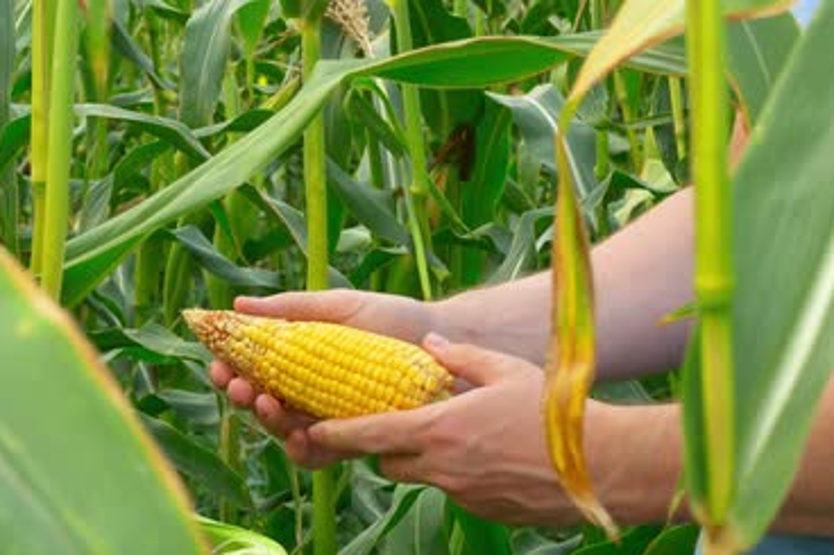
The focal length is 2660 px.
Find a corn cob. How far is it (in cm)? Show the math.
Pixel: (322, 363)
Edge pixels: (184, 318), (449, 390)
Size in pixels = sqrt((449 - 184)^2 + (390 - 318)^2) = 275 px
True size: about 17.0 cm
Distance = focal length * true size / size in pixels = 2660 * 17.0 / 275 = 164.4 cm
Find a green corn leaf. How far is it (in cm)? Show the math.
Pixel: (291, 127)
Edge pixels: (69, 250), (667, 60)
Size in pixels = sqrt((667 - 69)^2 + (250 - 60)^2) = 627 px
True size: about 39.8 cm
Distance = focal length * true size / size in pixels = 2660 * 39.8 / 627 = 168.8 cm
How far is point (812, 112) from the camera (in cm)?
119.5
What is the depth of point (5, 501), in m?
0.99
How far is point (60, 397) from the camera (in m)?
1.01
